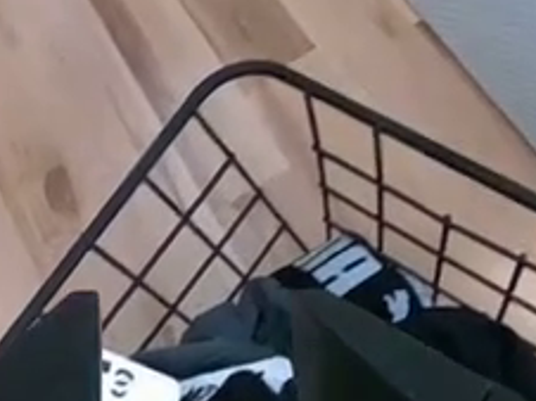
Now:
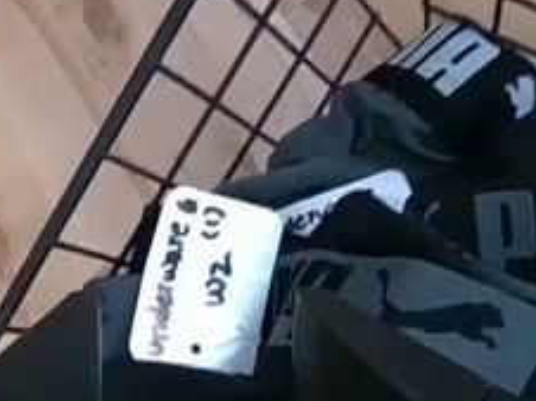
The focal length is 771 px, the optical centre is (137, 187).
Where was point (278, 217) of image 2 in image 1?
[180, 386]
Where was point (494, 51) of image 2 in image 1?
[377, 266]
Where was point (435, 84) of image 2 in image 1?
[327, 287]
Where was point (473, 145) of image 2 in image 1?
hidden
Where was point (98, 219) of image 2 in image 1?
hidden
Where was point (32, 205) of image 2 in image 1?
out of view
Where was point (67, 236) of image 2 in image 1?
out of view
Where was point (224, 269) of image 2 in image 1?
out of view
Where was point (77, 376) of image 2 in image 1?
on the gripper
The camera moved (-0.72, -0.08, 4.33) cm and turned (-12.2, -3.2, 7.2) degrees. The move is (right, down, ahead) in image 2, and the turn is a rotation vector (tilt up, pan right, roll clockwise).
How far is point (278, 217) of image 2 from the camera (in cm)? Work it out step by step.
Same point in image 1: (180, 386)
Lens distortion: small
Without the rotation = (180, 386) rotated by (12.2, 3.2, -7.2) degrees = (235, 209)
Shift in x = 235 − 278 = -43 px
Pixels from centre = 235 − 137 = 98 px
Depth = (focal length × move right − pixels from centre × move ahead) ÷ shift = (771 × (-0.72) − 98 × 4.33) ÷ (-43) = (-555.12 − 424.34) ÷ (-43) = -979.46 ÷ (-43) = 22.8 cm
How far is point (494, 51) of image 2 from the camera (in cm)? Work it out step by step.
Same point in image 1: (377, 266)
Lens distortion: small
Without the rotation = (377, 266) rotated by (12.2, 3.2, -7.2) degrees = (424, 67)
Shift in x = 424 − 494 = -70 px
Pixels from centre = 424 − 137 = 287 px
Depth = (focal length × move right − pixels from centre × move ahead) ÷ shift = (771 × (-0.72) − 287 × 4.33) ÷ (-70) = (-555.12 − 1242.71) ÷ (-70) = -1797.83 ÷ (-70) = 25.7 cm
